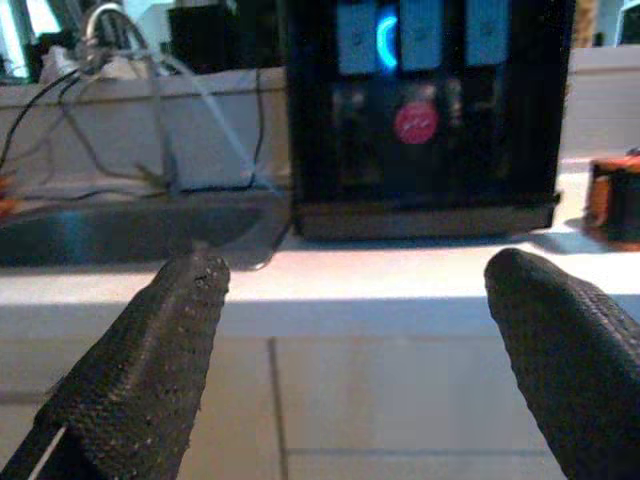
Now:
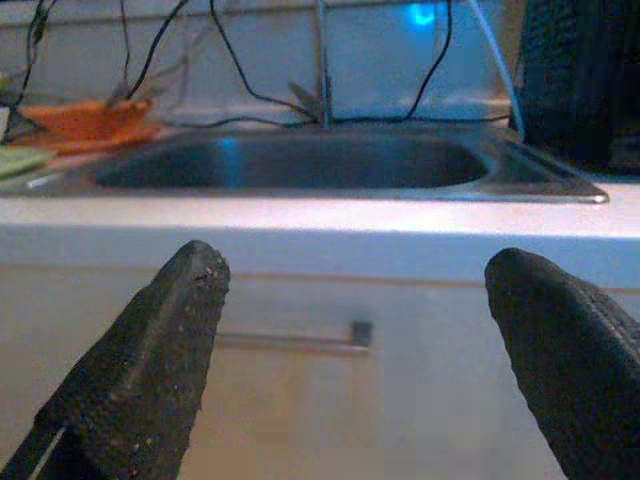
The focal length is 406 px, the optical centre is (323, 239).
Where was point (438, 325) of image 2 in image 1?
hidden
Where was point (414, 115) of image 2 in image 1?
[255, 184]
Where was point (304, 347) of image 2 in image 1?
[16, 409]
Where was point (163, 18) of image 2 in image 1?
[21, 107]
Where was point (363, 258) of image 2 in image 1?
[41, 334]
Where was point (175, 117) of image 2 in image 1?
[44, 191]
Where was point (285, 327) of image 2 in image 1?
out of view
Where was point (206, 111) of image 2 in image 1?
[71, 185]
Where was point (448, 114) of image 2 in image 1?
[281, 182]
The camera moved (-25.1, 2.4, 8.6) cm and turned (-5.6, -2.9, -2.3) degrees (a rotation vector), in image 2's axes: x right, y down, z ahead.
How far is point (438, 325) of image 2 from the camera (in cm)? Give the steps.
Match in image 1: hidden, so can't triangulate
Depth ≈ 29.1 cm
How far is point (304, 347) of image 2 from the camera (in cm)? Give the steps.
Match in image 1: (16, 409)
Lens distortion: small
Corrected for the turn = (16, 409) rotated by (5.6, 2.9, 2.3) degrees = (51, 348)
Parallax in x = 51 − 304 = -253 px
Pixels from centre = 51 − 323 = -272 px
Depth = (focal length × move right − pixels from centre × move ahead) / parallax = (406 × (-25.1) − (-272) × 8.6) / (-253) = (-10190.6 − (-2339.2)) / (-253) = -7851.4 / (-253) = 31.0 cm
